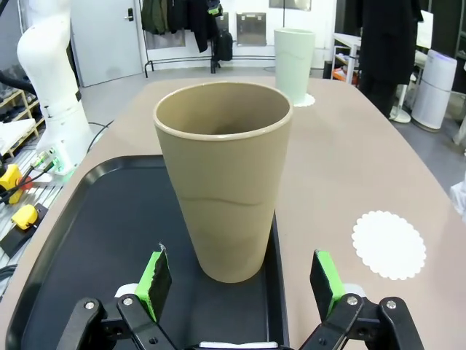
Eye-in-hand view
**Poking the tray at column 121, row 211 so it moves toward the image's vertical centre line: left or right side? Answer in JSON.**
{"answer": "left"}

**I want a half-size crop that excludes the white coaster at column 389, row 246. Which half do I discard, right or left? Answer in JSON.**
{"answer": "right"}

